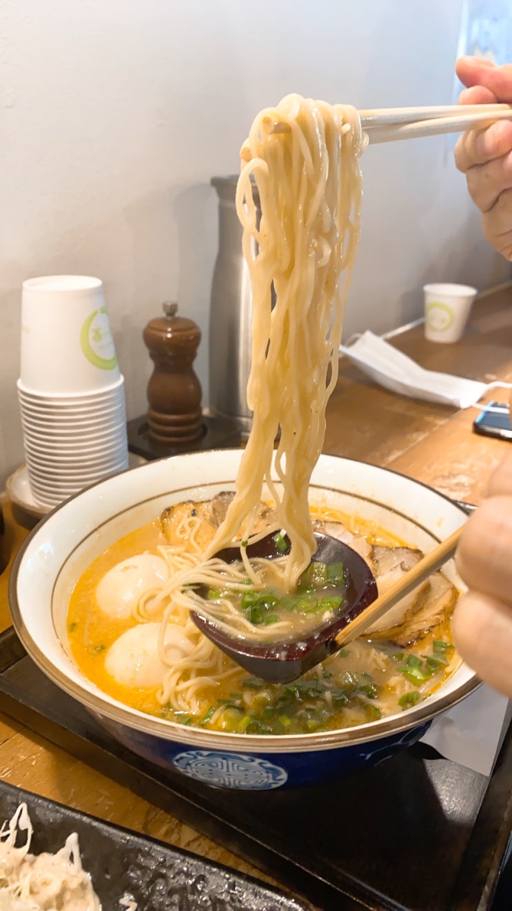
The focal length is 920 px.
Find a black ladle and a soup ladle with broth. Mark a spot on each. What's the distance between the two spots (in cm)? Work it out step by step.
Black ladle: pixel (311, 643), depth: about 38.6 cm
Soup ladle with broth: pixel (311, 606), depth: about 42.6 cm
Offset in the image plane: about 0.9 cm
Depth offset = 42.6 - 38.6 = 4.0 cm
Straight-line distance = sqrt(offset in the image plane^2 + depth offset^2) = sqrt(0.9^2 + 4.0^2) = 4.1 cm
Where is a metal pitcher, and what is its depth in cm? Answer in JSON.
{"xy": [231, 314], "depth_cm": 66.8}
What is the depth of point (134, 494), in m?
0.516
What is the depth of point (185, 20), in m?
0.612
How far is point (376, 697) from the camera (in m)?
0.414
